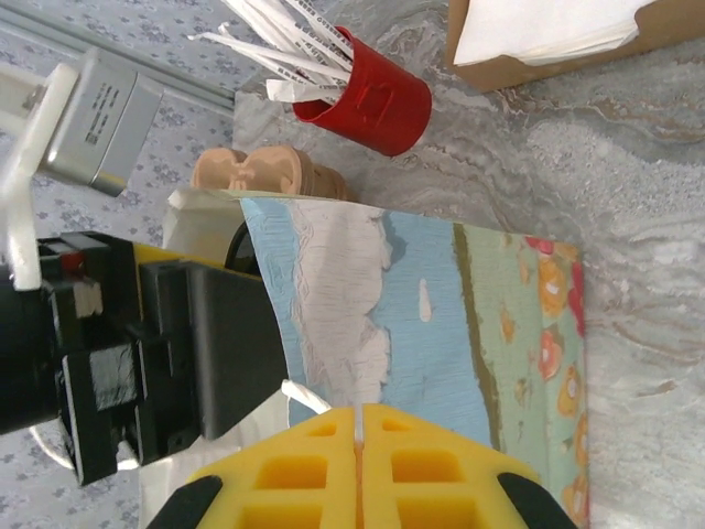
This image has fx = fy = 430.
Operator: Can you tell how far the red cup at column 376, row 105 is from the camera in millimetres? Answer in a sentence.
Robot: The range from the camera to the red cup at column 376, row 105 is 410 mm.
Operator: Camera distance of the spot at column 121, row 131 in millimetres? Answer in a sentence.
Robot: The distance between the lens and the spot at column 121, row 131 is 141 mm.
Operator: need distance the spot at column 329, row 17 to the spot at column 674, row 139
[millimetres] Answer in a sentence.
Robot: The 3D distance between the spot at column 329, row 17 and the spot at column 674, row 139 comes to 503 mm.
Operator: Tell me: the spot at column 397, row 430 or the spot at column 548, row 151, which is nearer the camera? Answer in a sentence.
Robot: From the camera's viewpoint, the closer of the spot at column 397, row 430 and the spot at column 548, row 151 is the spot at column 397, row 430.
